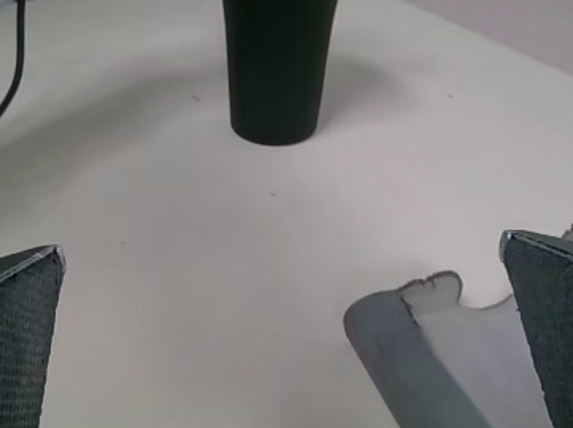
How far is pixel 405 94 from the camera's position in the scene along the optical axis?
48.8cm

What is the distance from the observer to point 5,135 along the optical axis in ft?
1.32

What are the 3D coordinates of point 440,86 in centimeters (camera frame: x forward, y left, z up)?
(50.5, -11.9, 9.9)

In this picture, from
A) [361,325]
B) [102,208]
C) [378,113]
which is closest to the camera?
[361,325]

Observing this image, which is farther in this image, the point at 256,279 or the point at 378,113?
the point at 378,113

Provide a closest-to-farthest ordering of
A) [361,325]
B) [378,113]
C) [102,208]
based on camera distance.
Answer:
[361,325]
[102,208]
[378,113]

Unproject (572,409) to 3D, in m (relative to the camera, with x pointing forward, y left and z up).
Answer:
(0.085, -0.037, -0.026)

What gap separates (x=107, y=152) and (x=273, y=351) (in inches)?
7.69

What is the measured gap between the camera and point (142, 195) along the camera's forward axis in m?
0.36

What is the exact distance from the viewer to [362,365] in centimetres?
26.4

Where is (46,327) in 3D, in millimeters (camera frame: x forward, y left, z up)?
(88, 35, -17)

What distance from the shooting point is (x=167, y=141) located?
412 mm

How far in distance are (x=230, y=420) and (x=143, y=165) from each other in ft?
0.65

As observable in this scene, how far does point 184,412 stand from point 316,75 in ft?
0.80

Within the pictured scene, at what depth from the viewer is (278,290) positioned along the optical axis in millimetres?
297

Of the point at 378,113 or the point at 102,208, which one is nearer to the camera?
the point at 102,208

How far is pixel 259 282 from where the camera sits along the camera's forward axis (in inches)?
11.83

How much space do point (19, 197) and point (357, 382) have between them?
219mm

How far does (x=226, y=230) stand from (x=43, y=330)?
9.76 inches

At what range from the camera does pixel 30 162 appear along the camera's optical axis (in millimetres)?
380

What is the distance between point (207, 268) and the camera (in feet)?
1.01

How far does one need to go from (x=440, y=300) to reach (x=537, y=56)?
0.36 metres
